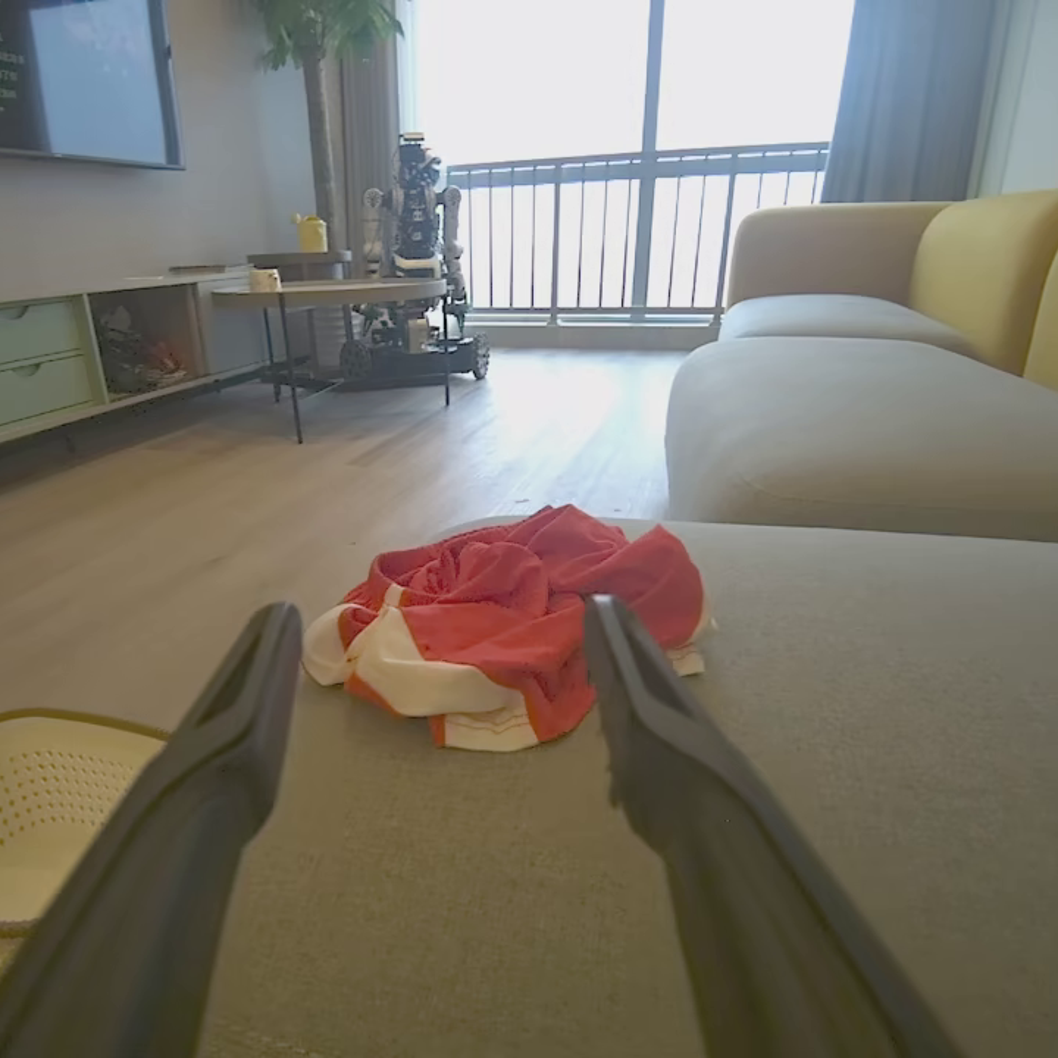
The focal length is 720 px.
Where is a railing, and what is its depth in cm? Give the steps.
Location: (591, 232)
Edge pixels: (637, 152), (647, 315)
Size in the image = √((647 - 637)² + (315 - 152)²) = 163 px
Physical size ≈ 84.0 cm
Depth = focal length × physical size / size in the image = 720 × 84.0 / 163 = 371.0 cm
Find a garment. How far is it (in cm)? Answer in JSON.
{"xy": [447, 641], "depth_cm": 37.8}
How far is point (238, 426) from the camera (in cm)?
256.2
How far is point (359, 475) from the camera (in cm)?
201.3
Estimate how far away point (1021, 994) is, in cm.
21.9
